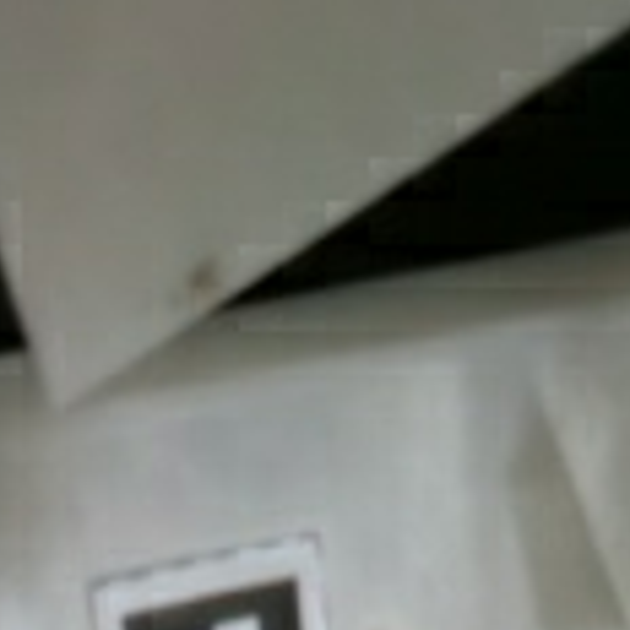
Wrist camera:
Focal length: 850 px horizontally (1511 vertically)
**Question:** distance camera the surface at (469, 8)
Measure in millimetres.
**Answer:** Depth: 65 millimeters.

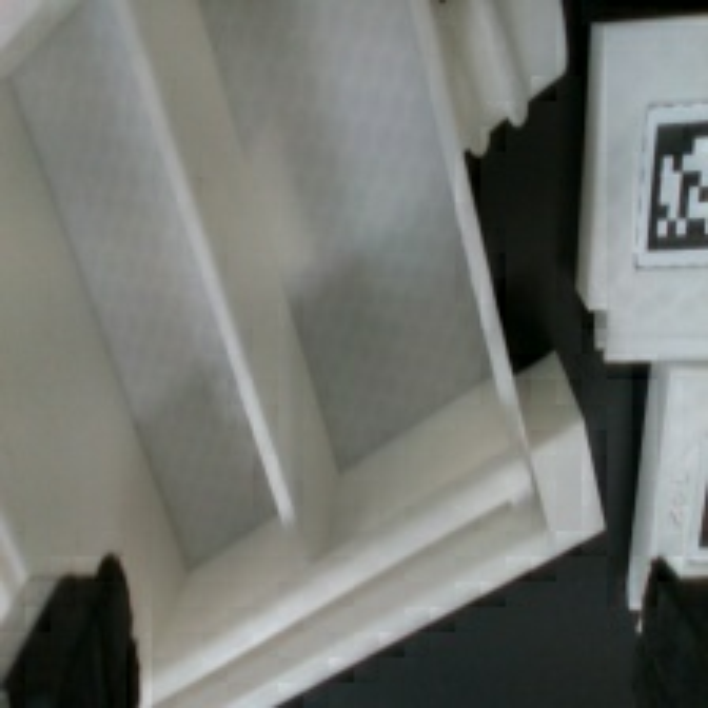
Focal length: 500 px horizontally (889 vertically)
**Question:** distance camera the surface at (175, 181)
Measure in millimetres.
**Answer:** Depth: 122 millimeters.

